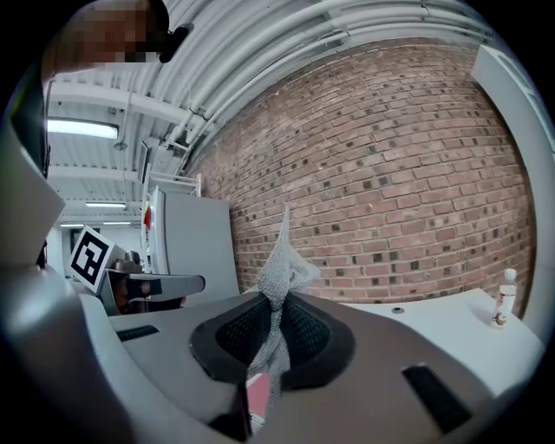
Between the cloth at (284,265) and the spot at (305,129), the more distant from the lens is the spot at (305,129).
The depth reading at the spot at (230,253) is 97 cm.
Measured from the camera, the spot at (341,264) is 62 cm away.
